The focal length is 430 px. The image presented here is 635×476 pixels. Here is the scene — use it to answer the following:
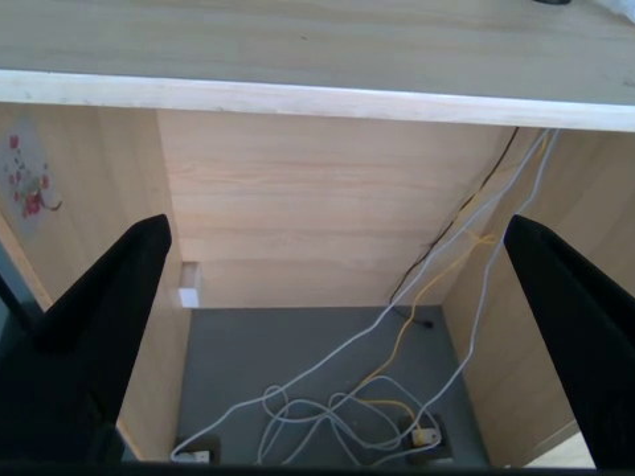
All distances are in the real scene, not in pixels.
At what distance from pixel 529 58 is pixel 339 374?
0.969m

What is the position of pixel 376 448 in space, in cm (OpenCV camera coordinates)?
(13.9, 49.5, 103.9)

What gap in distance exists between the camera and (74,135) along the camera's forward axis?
43.5 cm

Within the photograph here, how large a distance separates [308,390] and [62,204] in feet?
2.749

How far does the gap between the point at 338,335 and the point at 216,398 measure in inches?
14.03

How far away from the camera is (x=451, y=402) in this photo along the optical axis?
1.134 meters

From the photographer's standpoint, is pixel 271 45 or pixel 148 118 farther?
pixel 148 118

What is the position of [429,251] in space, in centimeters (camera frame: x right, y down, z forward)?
(28.4, 3.6, 113.2)

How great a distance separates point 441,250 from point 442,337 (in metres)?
0.277

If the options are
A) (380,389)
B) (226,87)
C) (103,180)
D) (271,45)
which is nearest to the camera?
(226,87)

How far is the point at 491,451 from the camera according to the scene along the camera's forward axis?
3.460 ft

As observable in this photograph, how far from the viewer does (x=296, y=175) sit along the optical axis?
0.911 metres

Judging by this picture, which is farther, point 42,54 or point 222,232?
point 222,232

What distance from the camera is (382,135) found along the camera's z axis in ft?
2.828

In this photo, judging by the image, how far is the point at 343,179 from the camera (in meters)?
0.933

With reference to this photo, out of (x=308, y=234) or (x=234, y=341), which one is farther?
(x=234, y=341)

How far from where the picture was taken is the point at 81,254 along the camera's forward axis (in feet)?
1.479

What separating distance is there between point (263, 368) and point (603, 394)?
43.23 inches

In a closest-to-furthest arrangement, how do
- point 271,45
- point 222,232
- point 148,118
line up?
1. point 271,45
2. point 148,118
3. point 222,232

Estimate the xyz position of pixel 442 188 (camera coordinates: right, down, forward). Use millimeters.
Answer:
(273, -107, 975)

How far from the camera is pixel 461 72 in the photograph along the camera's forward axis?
0.264 meters

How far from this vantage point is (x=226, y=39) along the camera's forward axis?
0.875ft

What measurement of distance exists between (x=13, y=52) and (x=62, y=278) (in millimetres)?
237
